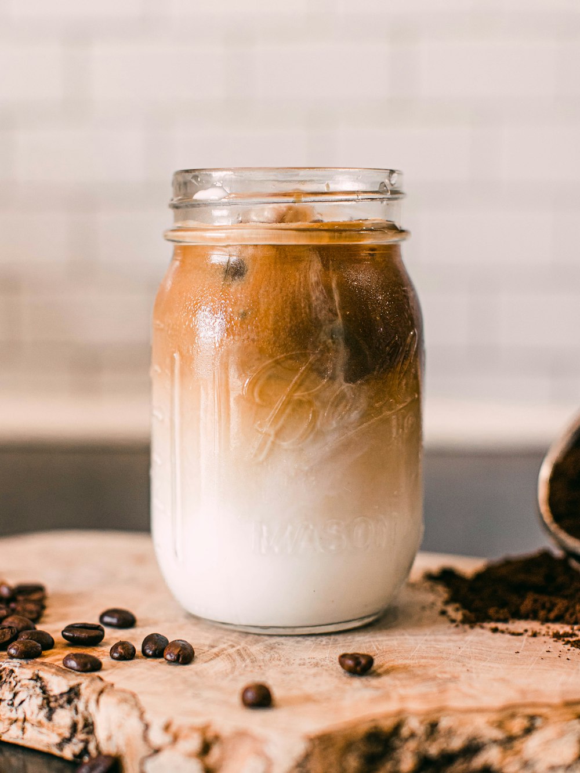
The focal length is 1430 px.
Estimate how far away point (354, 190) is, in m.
0.409
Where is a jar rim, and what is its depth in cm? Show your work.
Position in the image: (283, 185)
Edge pixels: (174, 187), (401, 182)
Size in pixels = sqrt((401 - 174)^2 + (187 - 182)^2) = 227 px
Physical size: about 6.5 cm
Distance from the camera = focal length * physical size / size in pixels = 1430 * 6.5 / 227 = 40.9 cm
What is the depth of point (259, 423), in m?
0.400
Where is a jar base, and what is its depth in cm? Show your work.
Position in the image: (301, 628)
Edge pixels: (203, 619), (381, 614)
Size in pixels = sqrt((381 - 203)^2 + (619 - 614)^2) = 178 px
Physical size: about 5.2 cm
Distance from the camera = focal length * physical size / size in pixels = 1430 * 5.2 / 178 = 41.8 cm
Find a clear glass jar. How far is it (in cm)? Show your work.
Position in the image: (287, 400)
Edge pixels: (287, 632), (291, 169)
Size in pixels = sqrt((291 - 287)^2 + (632 - 169)^2) = 463 px
Physical size: about 13.1 cm
Distance from the camera = focal length * physical size / size in pixels = 1430 * 13.1 / 463 = 40.5 cm
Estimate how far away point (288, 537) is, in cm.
40.3
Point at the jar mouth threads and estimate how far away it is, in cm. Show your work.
Position in the image: (287, 197)
Edge pixels: (171, 199), (403, 197)
Size in pixels = sqrt((403 - 171)^2 + (199 - 197)^2) = 232 px
Physical size: about 6.6 cm
Distance from the camera = focal length * physical size / size in pixels = 1430 * 6.6 / 232 = 40.7 cm
